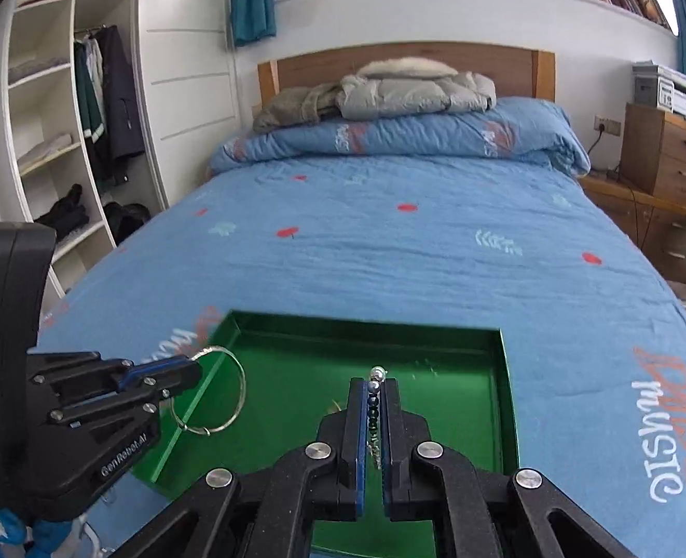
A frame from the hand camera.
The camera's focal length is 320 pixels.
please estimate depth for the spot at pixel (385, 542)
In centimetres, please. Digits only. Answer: 16.5
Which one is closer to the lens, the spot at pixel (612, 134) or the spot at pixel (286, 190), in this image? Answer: spot at pixel (286, 190)
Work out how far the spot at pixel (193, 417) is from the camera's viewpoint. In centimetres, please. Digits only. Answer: 27.3
